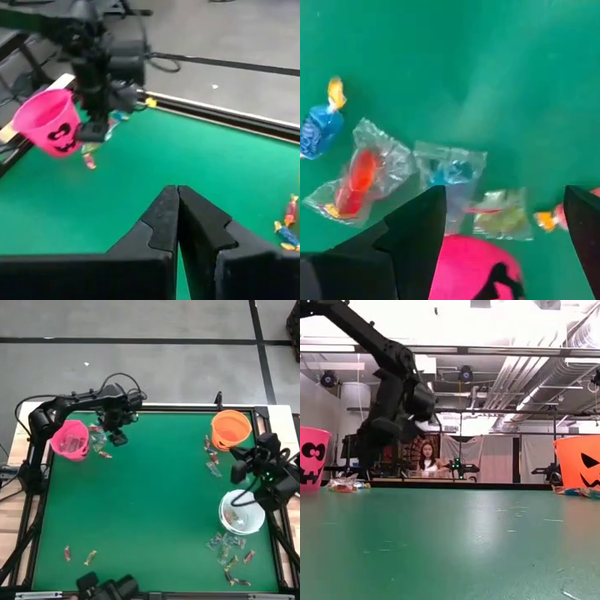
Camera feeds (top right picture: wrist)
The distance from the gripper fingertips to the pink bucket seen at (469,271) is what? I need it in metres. My estimate: 0.080 m.
